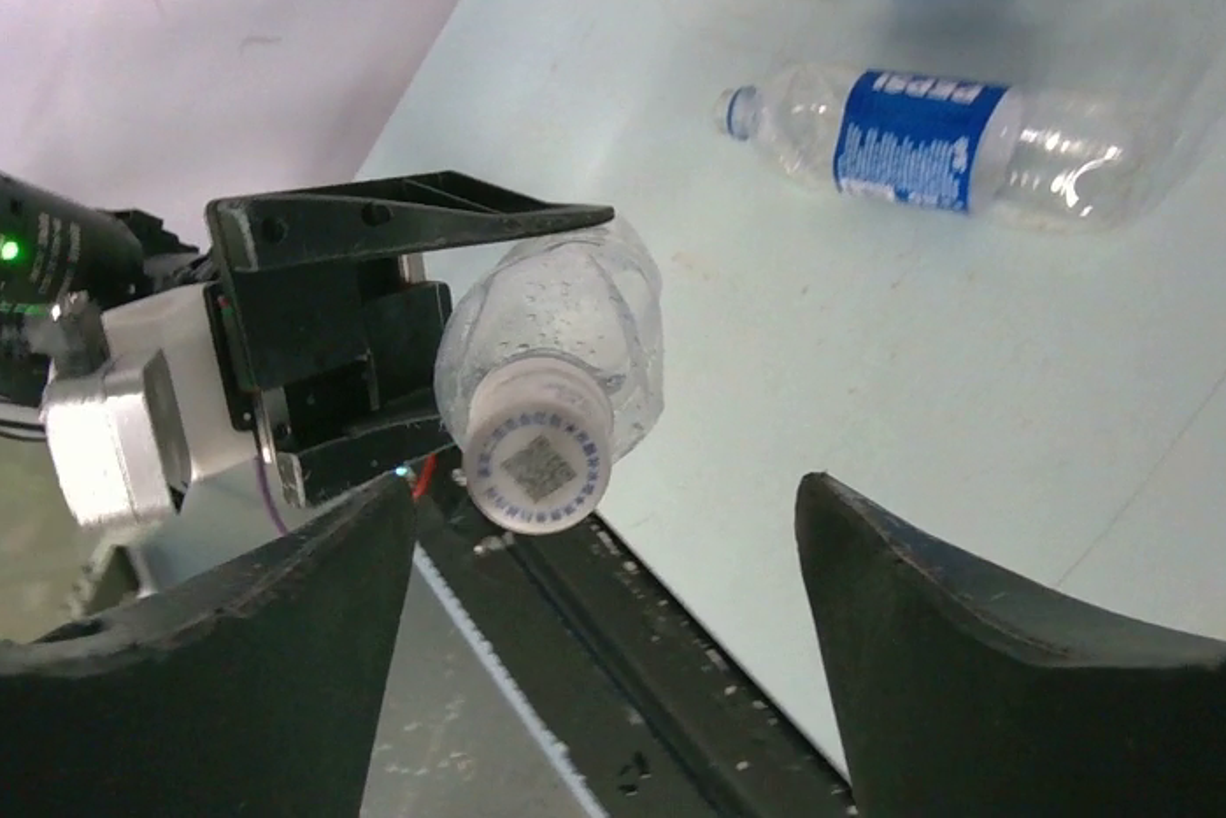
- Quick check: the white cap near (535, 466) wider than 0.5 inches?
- yep
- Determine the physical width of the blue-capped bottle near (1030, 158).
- 2.5 inches
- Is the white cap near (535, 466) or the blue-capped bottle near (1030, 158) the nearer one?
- the white cap
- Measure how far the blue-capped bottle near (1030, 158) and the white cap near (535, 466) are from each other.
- 12.4 inches
